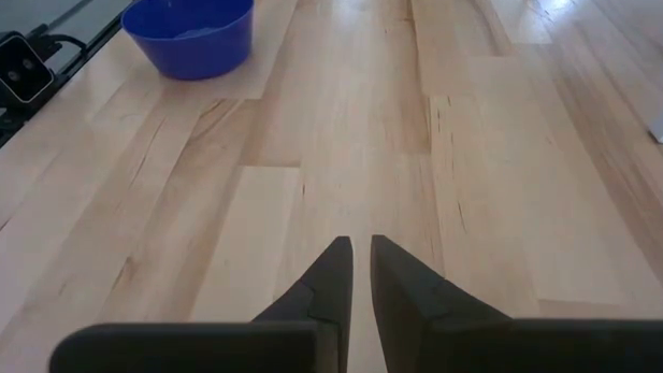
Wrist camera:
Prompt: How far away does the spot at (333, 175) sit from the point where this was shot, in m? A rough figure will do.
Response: I'd say 0.24 m.

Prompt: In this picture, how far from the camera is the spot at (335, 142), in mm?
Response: Looks like 264 mm.

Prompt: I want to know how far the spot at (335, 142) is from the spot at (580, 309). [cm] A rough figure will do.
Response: My estimate is 18 cm.

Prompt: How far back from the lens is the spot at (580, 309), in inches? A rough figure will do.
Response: About 7 in from the camera.

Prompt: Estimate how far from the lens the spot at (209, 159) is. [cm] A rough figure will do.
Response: It's about 26 cm away.

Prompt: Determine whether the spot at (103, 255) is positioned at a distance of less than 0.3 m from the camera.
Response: Yep

